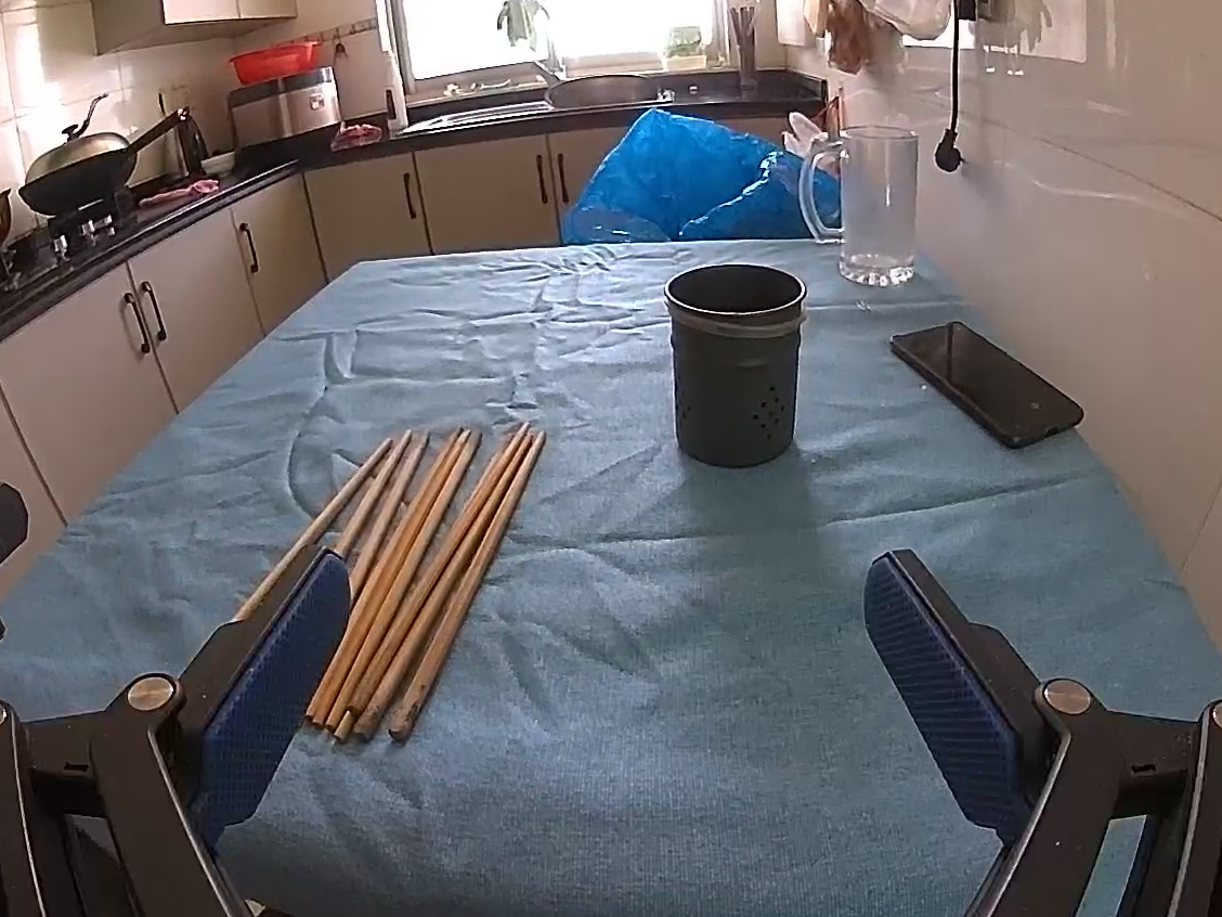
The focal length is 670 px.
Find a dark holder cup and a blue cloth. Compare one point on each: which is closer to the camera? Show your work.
Dark holder cup: pixel (736, 317), depth ~ 34.4 cm
Blue cloth: pixel (663, 767), depth ~ 21.5 cm
Depths: 21.5 < 34.4
Answer: blue cloth
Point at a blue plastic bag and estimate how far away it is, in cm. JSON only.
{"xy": [681, 180], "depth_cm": 100.6}
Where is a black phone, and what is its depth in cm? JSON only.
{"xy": [958, 361], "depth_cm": 45.7}
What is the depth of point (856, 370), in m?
0.479
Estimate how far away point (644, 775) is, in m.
0.214
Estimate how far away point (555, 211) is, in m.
1.716
